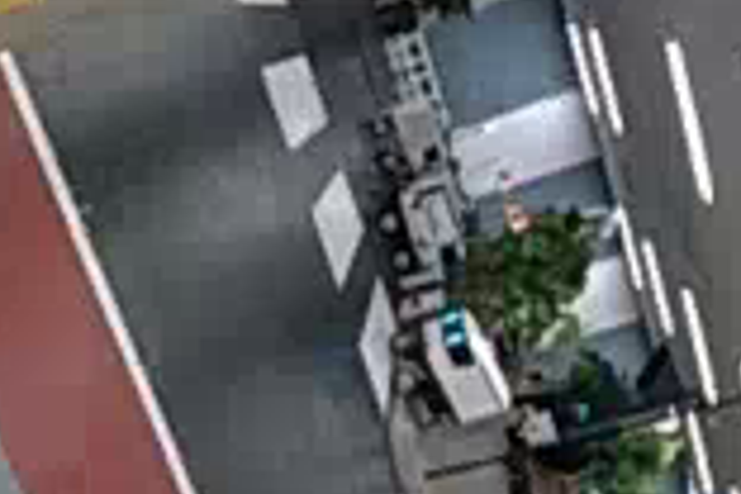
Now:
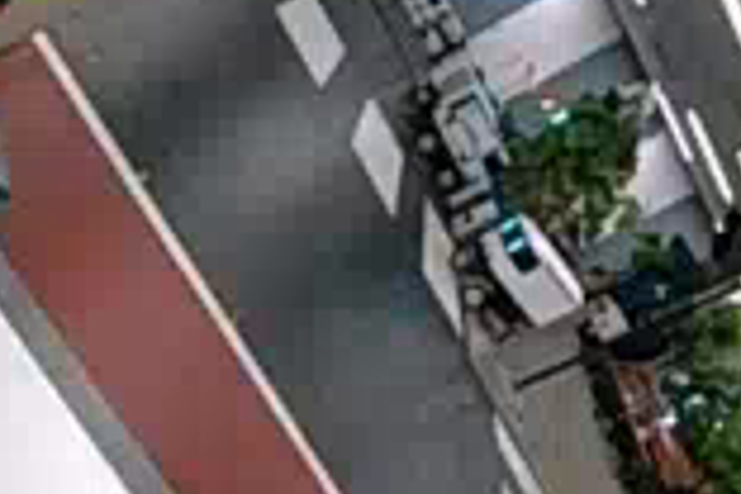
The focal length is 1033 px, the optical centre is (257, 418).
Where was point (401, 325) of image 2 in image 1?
[326, 397]
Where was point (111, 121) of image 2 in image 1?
[62, 150]
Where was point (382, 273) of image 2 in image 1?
[317, 342]
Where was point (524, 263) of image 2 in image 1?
[460, 358]
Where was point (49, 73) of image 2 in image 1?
[6, 93]
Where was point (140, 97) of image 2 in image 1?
[98, 132]
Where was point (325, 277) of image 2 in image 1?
[254, 339]
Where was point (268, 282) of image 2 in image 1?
[193, 334]
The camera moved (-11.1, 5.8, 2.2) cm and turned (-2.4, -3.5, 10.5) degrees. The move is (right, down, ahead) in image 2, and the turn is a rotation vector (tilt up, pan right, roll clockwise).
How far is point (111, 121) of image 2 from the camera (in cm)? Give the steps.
In image 1: (62, 150)
Lens distortion: small
Without the rotation = (62, 150) rotated by (2.4, 3.5, -10.5) degrees = (75, 141)
Shift in x = 75 - 111 = -36 px
Pixels from centre = 75 - 257 = -182 px
Depth = (focal length * move right - pixels from centre * move ahead) / shift = (1033 * (-11.1) - (-182) * 2.2) / (-36) = (-11466.3 - (-400.4)) / (-36) = -11065.9 / (-36) = 307.4 cm
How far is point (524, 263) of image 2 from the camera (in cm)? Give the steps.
In image 1: (460, 358)
Lens distortion: small
Without the rotation = (460, 358) rotated by (2.4, 3.5, -10.5) degrees = (508, 271)
Shift in x = 508 - 524 = -16 px
Pixels from centre = 508 - 257 = 251 px
Depth = (focal length * move right - pixels from centre * move ahead) / shift = (1033 * (-11.1) - 251 * 2.2) / (-16) = (-11466.3 - 552.2) / (-16) = -12018.5 / (-16) = 751.2 cm
